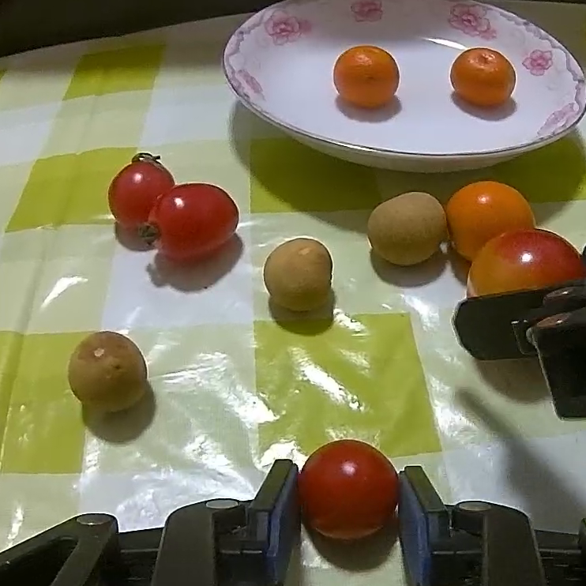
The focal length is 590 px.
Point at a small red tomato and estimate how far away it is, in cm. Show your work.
Location: (348, 488)
Edges: (348, 439), (348, 541)
Span in the image = 541 − 439 = 102 px
Physical span ≈ 2.6 cm
Distance from the camera = focal length × physical span / span in the image = 590 × 2.6 / 102 = 15.0 cm
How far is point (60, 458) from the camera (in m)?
0.166
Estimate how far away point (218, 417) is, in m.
0.181
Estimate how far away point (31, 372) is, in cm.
18.3
